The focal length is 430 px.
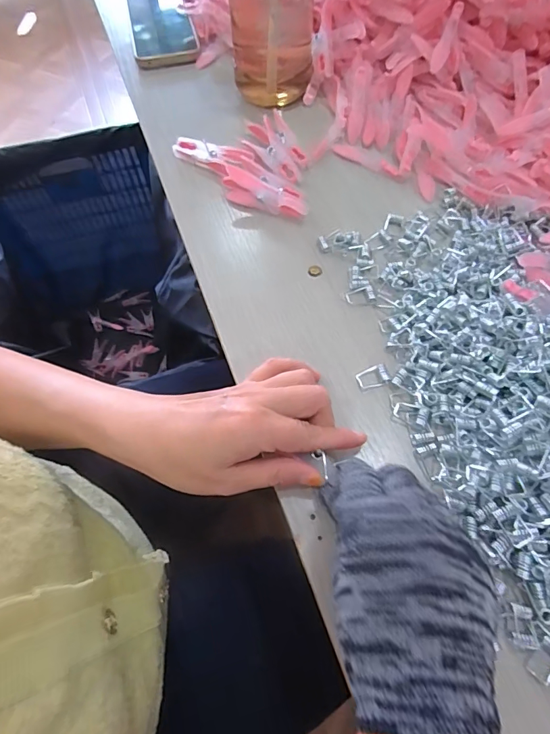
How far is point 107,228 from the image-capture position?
118.2 cm

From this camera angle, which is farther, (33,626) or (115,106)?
(115,106)

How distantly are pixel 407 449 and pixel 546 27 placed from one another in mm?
421

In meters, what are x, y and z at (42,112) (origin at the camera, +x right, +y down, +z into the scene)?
(-0.846, -0.927, 1.568)

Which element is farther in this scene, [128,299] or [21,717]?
[128,299]

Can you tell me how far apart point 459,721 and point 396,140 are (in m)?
0.442

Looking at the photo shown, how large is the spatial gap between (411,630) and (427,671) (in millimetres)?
15

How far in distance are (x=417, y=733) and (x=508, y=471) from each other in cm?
15.7

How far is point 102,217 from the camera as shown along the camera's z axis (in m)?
1.154

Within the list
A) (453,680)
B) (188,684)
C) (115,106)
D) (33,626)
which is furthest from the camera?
(115,106)

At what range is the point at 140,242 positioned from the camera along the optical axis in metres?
1.238

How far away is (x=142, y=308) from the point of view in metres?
1.181

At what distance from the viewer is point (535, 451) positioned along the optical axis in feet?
0.876

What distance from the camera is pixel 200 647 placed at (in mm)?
452

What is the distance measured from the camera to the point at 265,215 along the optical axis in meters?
0.394

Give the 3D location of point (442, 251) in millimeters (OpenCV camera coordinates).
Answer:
(141, -98, 362)

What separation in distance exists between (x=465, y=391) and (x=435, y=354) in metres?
0.034

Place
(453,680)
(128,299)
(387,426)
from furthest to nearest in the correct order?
(128,299) → (387,426) → (453,680)

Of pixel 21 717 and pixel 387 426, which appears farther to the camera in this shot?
pixel 387 426

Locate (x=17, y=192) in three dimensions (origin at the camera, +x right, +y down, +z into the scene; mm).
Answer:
(-624, -422, 1044)

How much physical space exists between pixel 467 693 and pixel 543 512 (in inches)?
4.80

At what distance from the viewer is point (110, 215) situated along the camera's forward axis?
115.1 cm

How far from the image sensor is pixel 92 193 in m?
1.086
